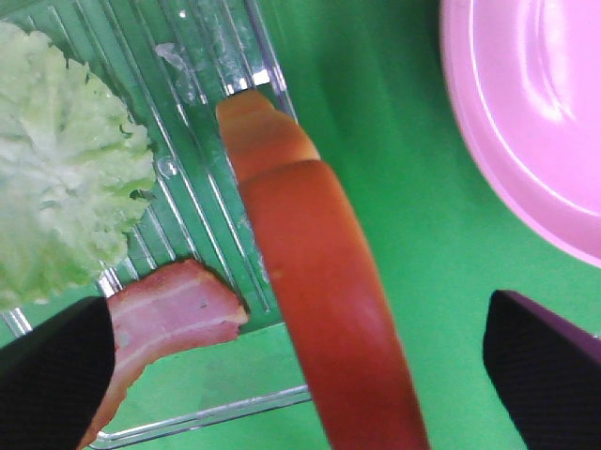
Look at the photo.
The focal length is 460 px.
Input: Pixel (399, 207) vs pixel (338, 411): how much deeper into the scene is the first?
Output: around 130 millimeters
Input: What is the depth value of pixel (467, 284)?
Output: around 225 millimeters
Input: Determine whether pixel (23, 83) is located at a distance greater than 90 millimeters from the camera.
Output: yes
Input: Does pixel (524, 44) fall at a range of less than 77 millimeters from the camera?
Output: no
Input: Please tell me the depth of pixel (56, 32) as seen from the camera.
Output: around 191 millimeters
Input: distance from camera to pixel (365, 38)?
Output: around 189 millimeters
